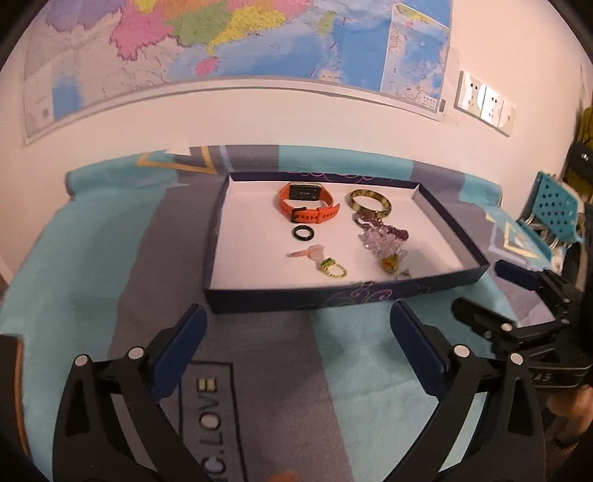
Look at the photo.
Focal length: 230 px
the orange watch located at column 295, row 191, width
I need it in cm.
6.9 cm
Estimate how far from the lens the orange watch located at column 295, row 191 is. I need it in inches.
11.2 in
